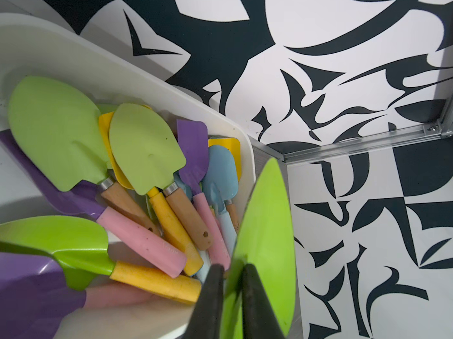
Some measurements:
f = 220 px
- The pink handle near x=150, y=246 length in cm? Digits only.
= 9.7
- How far is the pink handle near x=150, y=246 away from the shovel near x=70, y=239 in cm? Digits only.
= 6.8
